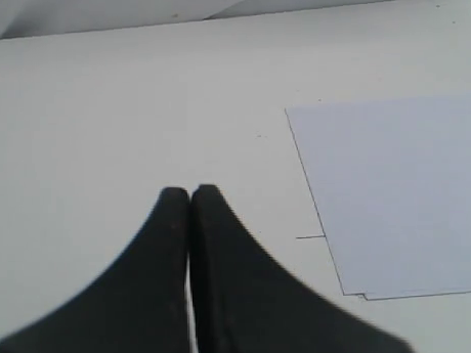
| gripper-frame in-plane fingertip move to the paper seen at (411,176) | Right by 6.8 inches; down by 4.6 inches |
